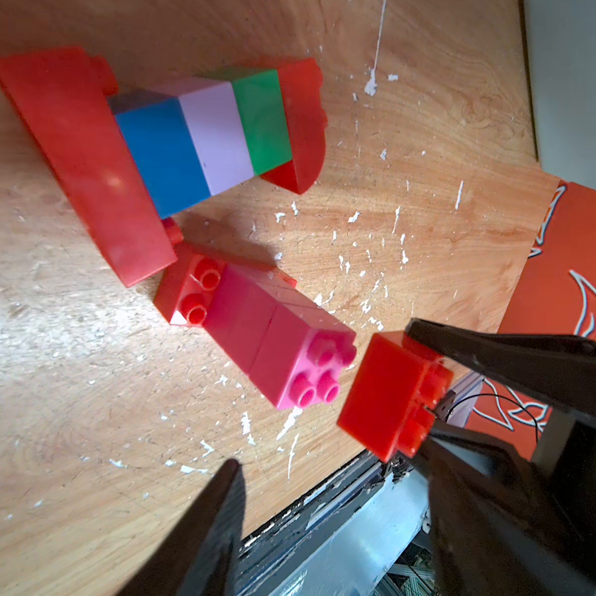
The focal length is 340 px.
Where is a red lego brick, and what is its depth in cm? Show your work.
Position in the image: (401, 382)
Opposite edges: (354, 380), (432, 413)
Apparent size = √((432 − 354)² + (413 − 380)²) = 85 px
Actual size ≈ 2.7 cm
Distance from the camera = focal length × actual size ÷ apparent size = 340 × 2.7 ÷ 85 = 10.8 cm
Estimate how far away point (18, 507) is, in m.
0.15
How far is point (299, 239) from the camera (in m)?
0.21
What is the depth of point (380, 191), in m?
0.24
